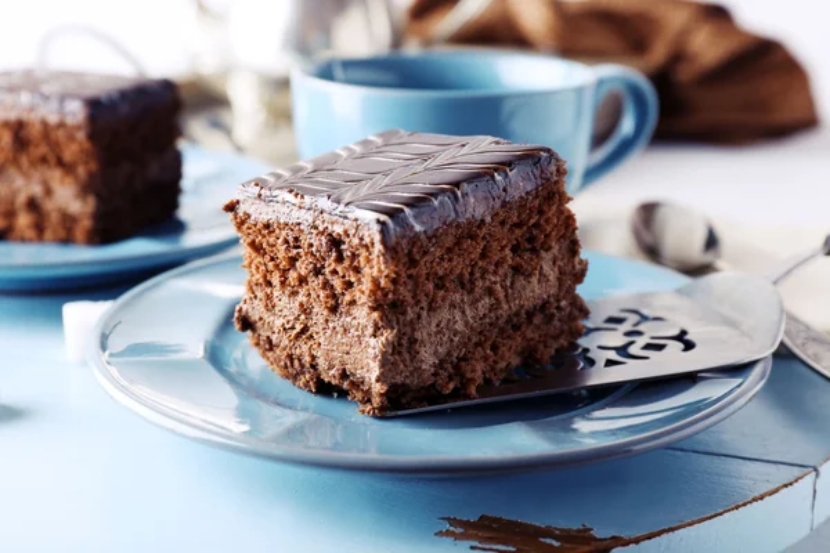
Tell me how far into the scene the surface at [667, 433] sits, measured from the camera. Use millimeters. ~348 mm
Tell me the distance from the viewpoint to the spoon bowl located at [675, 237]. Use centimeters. ~52.2 cm
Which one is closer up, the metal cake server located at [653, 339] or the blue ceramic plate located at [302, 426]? The blue ceramic plate
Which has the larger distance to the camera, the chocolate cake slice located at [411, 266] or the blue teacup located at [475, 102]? The blue teacup
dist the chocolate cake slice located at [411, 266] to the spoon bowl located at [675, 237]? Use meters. ~0.170 m
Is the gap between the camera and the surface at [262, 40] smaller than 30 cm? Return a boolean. False
